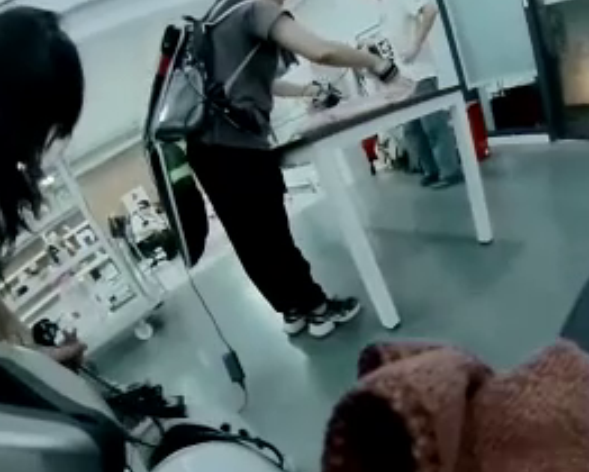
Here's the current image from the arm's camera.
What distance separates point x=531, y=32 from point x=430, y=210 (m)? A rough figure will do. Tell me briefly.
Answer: Somewhere around 1.9 metres.
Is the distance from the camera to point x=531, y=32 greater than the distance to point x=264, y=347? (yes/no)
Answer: yes
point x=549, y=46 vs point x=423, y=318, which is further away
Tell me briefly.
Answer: Point x=549, y=46 is more distant.
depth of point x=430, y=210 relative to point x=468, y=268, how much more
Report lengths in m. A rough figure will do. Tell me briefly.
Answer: About 0.8 metres.
